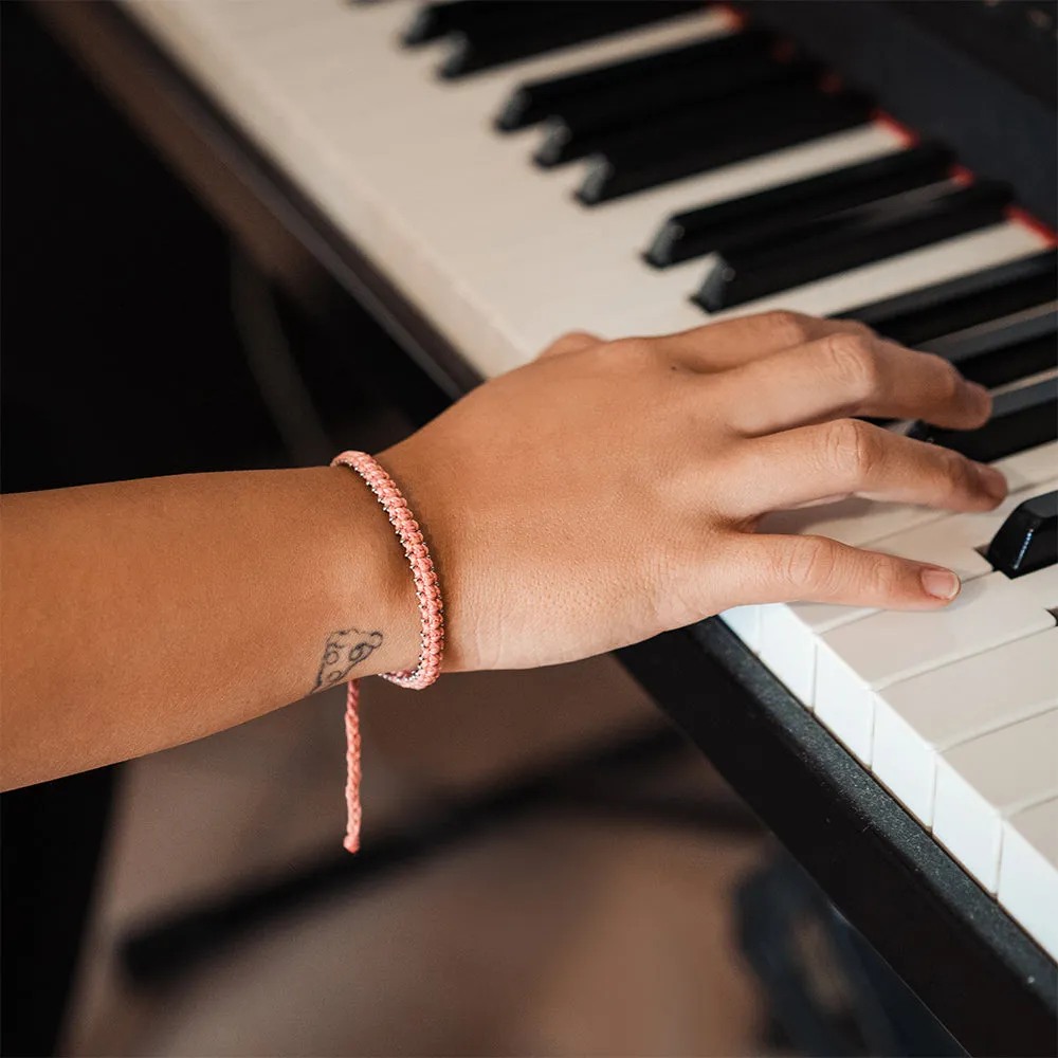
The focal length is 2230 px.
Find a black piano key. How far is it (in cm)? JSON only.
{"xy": [849, 241], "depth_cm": 61.6}
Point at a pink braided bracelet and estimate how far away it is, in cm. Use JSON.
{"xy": [426, 617], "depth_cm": 51.6}
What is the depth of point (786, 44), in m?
0.710
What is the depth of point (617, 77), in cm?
70.5
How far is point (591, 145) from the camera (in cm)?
67.5
